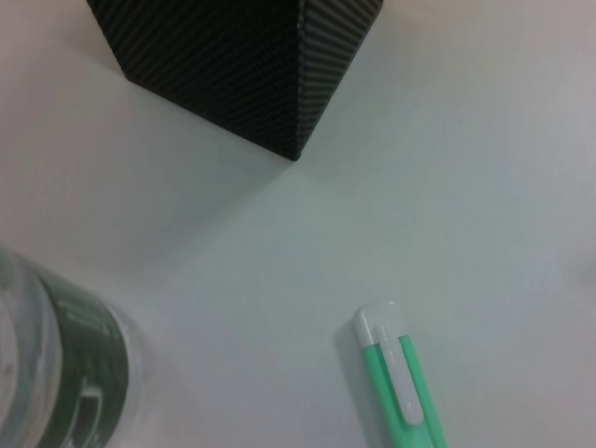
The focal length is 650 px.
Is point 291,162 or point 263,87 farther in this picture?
point 291,162

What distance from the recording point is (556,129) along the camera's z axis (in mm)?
229

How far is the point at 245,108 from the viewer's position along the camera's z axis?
20.5cm

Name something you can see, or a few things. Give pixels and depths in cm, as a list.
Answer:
- pen holder [233,49]: 17.1 cm
- bottle [40,373]: 12.2 cm
- white clip [410,405]: 19.6 cm

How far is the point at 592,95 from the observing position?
0.233 meters

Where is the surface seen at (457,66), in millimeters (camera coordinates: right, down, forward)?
(57, -57, 237)

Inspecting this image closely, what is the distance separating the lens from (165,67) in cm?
20.7

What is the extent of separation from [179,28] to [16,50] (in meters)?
0.097

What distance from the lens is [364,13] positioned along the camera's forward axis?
0.708 feet

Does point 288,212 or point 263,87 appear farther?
point 288,212

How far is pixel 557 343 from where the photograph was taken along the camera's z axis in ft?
0.687

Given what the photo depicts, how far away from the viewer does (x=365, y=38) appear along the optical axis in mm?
241

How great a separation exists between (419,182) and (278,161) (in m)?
0.049

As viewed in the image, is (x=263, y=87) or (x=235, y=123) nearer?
(x=263, y=87)

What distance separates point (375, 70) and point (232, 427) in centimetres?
13.2

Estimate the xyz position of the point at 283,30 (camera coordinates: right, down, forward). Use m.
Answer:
(-0.003, -0.045, 0.150)

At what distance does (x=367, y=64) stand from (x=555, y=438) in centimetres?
13.8

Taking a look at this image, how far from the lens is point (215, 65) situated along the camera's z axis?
18.6cm
